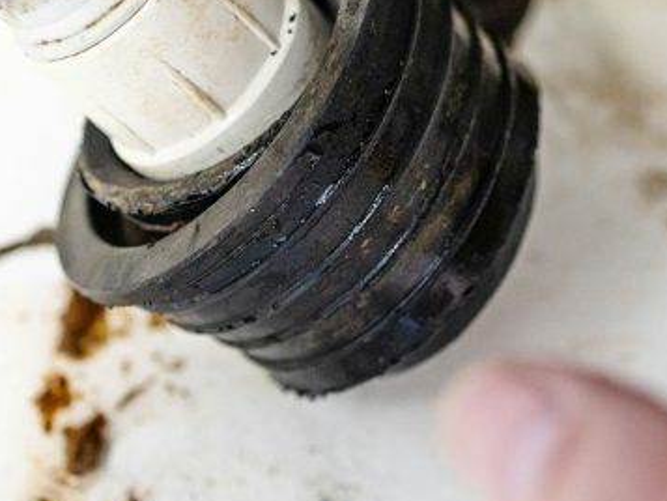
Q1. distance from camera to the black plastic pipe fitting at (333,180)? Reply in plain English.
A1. It's about 13.2 inches away.

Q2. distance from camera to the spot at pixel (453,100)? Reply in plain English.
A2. It's about 13.8 inches away.

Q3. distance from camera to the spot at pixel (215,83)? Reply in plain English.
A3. It's about 13.2 inches away.

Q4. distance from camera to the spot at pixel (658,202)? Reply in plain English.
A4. It's about 16.0 inches away.

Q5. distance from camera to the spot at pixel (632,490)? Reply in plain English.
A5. It's about 9.9 inches away.

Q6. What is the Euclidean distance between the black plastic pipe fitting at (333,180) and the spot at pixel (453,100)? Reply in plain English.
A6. ~1.0 inches

